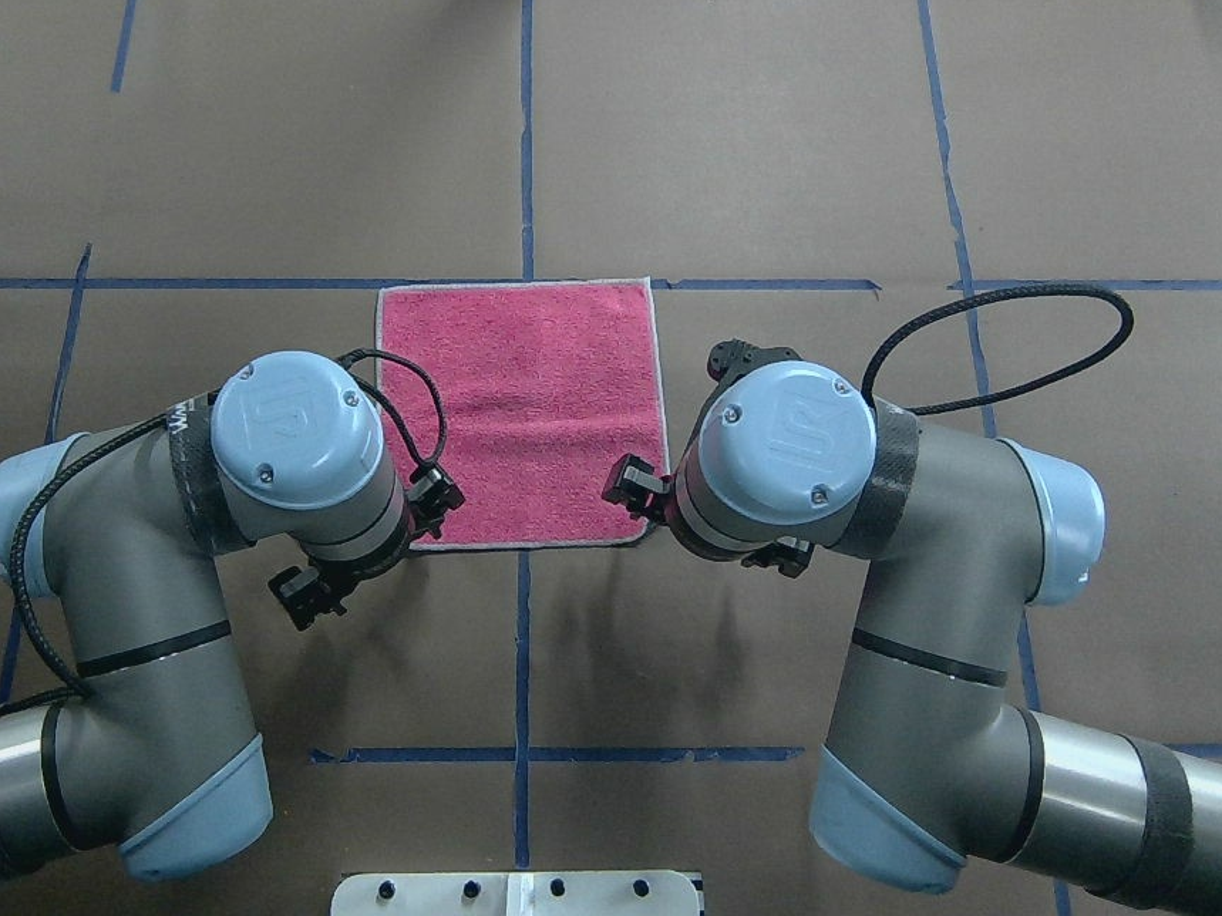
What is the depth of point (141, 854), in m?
0.471
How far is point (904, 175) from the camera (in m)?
0.942
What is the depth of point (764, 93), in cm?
97.6
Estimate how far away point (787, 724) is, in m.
0.766
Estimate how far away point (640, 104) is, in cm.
97.3
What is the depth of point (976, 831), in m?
0.463
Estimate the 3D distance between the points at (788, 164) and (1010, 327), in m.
0.250
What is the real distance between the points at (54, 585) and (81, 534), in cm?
3.3
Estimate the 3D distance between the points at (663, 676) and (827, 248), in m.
0.416
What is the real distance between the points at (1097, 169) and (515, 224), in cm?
55.3
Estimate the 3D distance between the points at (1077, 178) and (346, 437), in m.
0.788
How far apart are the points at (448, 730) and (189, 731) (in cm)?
31.1
